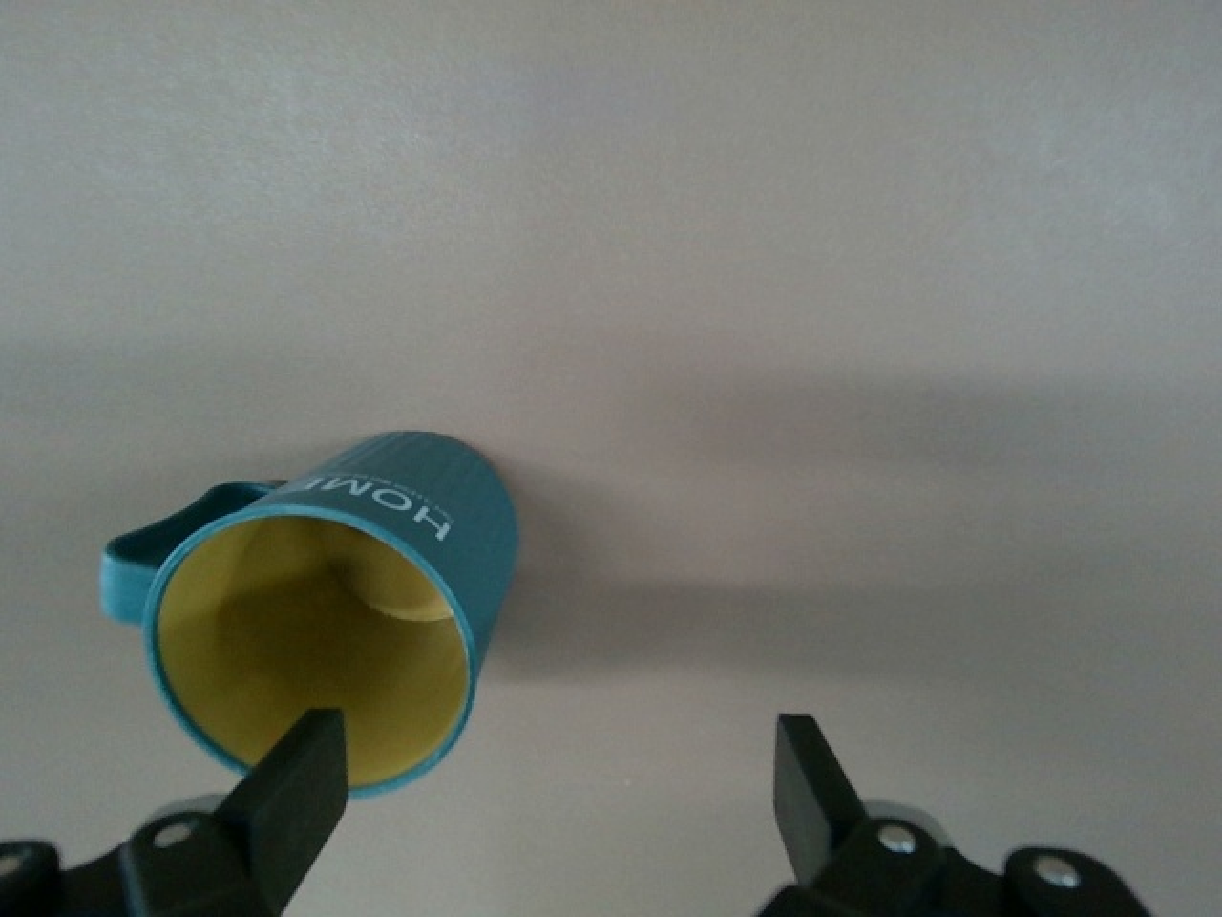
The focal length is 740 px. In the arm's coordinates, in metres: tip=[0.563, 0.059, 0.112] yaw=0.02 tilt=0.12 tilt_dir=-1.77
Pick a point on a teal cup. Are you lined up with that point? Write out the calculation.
Teal cup: pixel (346, 587)
Spot straight below the gripper: (591, 552)
Gap right in the image: about -0.093 m
Gap up in the image: about -0.014 m
Image right, in the arm's axes = (cos(yaw), sin(yaw)) = (cos(0.02), sin(0.02)) = (1.000, 0.020)
Image up, in the arm's axes = (-sin(yaw), cos(yaw)) = (-0.020, 1.000)
Move = gap right * image right + gap up * image up = -0.093 * (1.000, 0.020) + (-0.014) * (-0.020, 1.000) = (-0.093, -0.016) m
Goal = tip + move = (0.563, 0.059) + (-0.093, -0.016) = (0.470, 0.043) m
Distance to move = sqrt((-0.093)^2 + (-0.016)^2) = 0.094 m
Lined up (within 0.02 m)? 0.094 >= 0.02, so no
